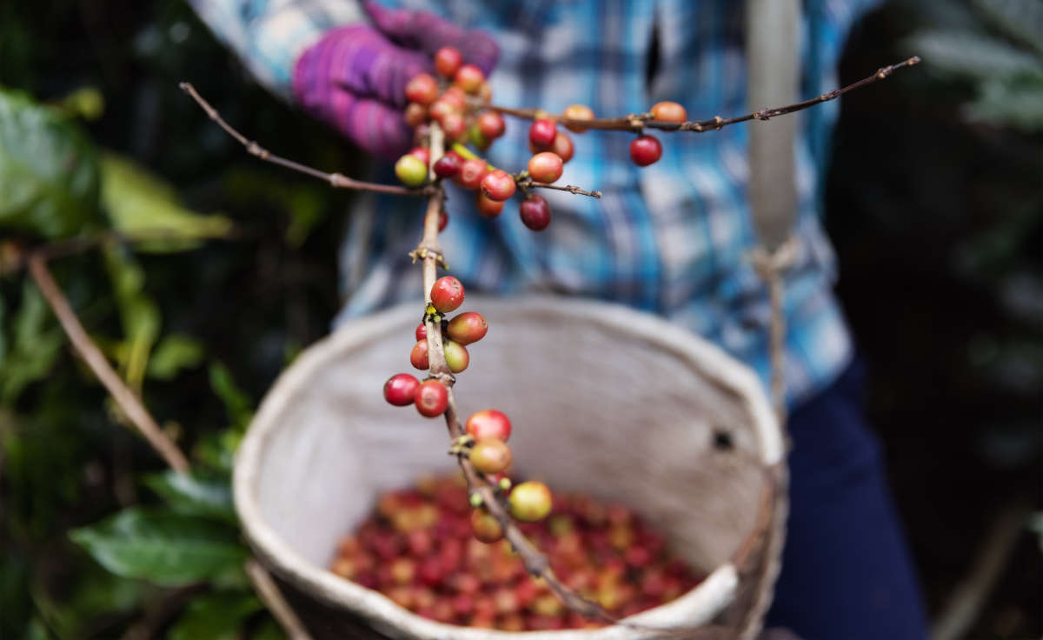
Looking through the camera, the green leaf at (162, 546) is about 26.5 in away.
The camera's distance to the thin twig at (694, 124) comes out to 18.6 in.
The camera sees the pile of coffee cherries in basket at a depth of 29.9 in.
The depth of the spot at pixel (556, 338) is 29.4 in.
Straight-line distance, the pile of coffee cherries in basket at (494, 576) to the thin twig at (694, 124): 15.3 in.
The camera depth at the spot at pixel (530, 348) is 29.9 in.
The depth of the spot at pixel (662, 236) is 28.0 in.
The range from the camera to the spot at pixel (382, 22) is 26.4 in.
